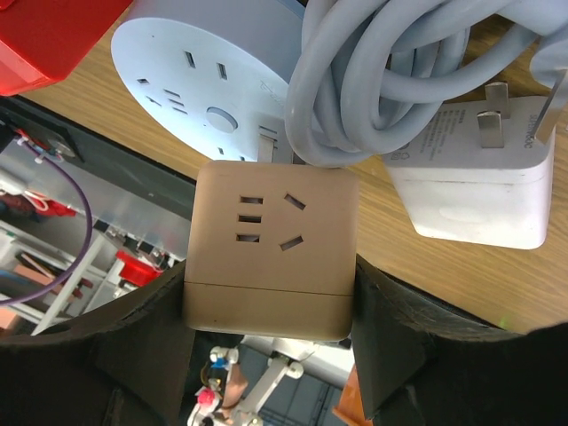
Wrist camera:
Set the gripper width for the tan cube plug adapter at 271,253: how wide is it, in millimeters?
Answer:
About 57 mm across.
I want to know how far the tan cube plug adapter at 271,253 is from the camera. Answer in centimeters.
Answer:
Its depth is about 11.7 cm.
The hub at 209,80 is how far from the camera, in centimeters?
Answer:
12.8 cm.
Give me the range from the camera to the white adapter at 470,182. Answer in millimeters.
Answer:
Close to 124 mm.
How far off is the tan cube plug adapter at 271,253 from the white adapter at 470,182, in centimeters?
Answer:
roughly 7.5 cm
